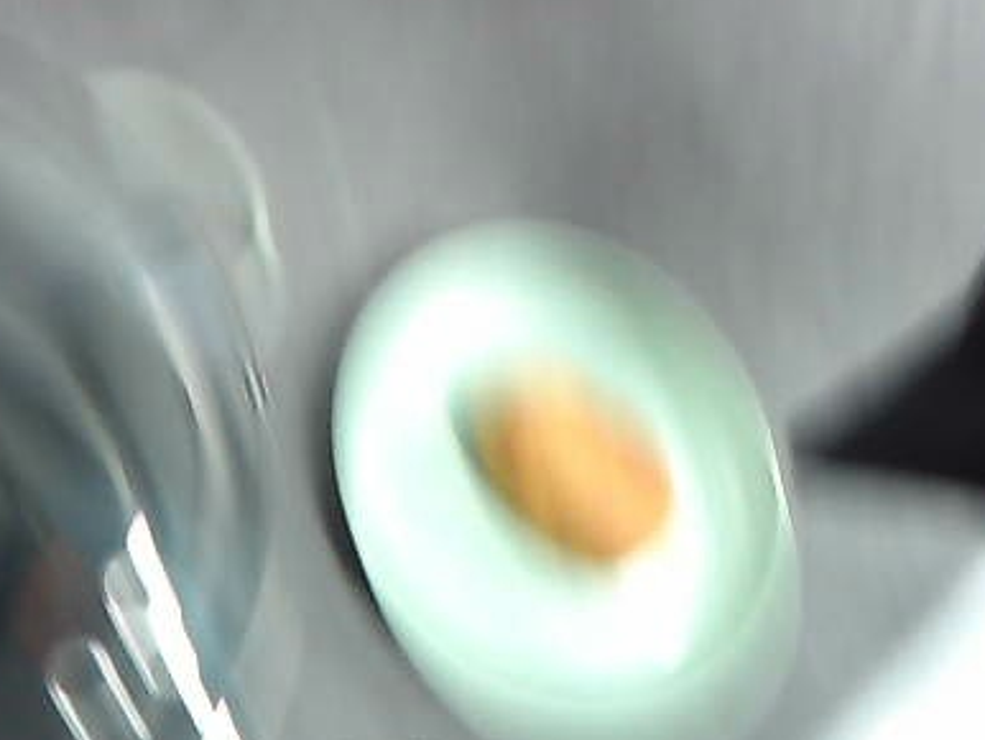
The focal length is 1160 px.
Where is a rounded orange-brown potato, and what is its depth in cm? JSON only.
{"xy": [575, 465], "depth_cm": 45.6}
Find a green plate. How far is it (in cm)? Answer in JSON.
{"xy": [603, 674], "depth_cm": 47.7}
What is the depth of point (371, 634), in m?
0.46
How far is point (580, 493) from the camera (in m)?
0.45
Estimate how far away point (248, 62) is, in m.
0.52
